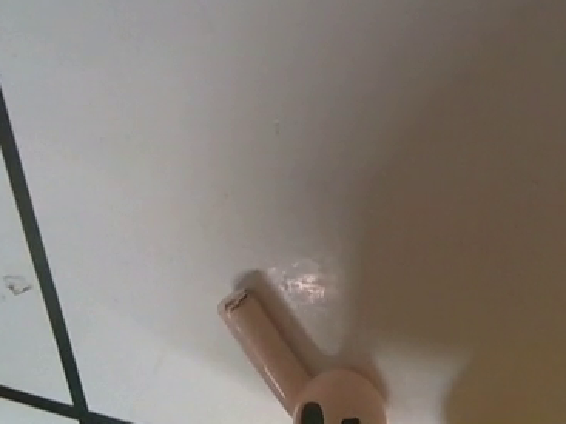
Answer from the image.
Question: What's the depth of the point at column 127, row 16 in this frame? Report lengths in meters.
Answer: 0.087

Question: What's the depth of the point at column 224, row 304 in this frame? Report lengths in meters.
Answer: 0.098

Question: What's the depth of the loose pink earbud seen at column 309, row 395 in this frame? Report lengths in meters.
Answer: 0.090

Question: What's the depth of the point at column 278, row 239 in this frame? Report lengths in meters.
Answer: 0.090

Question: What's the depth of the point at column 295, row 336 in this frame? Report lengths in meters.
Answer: 0.096

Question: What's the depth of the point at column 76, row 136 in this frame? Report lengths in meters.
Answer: 0.100

